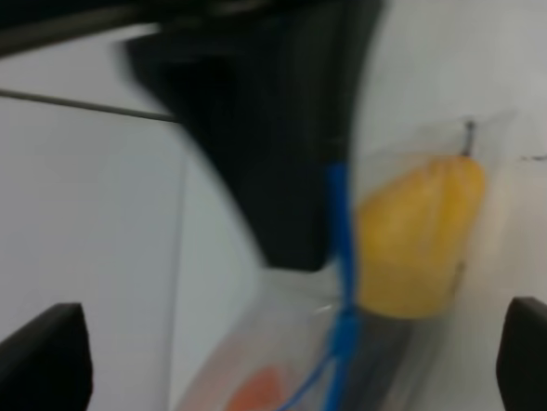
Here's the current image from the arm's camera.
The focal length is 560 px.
What distance separates the yellow pear-shaped toy at (416, 242) from the point at (284, 92)? Answer: about 5.0 in
What's the camera depth reading for the yellow pear-shaped toy at (416, 242)? Answer: about 8.8 in
Measure how far the point at (526, 64) and the point at (252, 198) are from each other. Answer: about 6.2 in
I'd like to know which is nearer the camera: the point at (526, 64) or the point at (366, 394). Answer: the point at (526, 64)
How far is the point at (29, 122) from where the picture was taken? Answer: about 20.6 in
Looking at this photo, what's the depth of the point at (252, 198)? Answer: about 5.2 in
What is the direct line distance between the point at (29, 122) and the point at (293, 204)? Answer: about 18.1 in
Is the separation between the point at (284, 92) and the camera under 6 in? Answer: yes
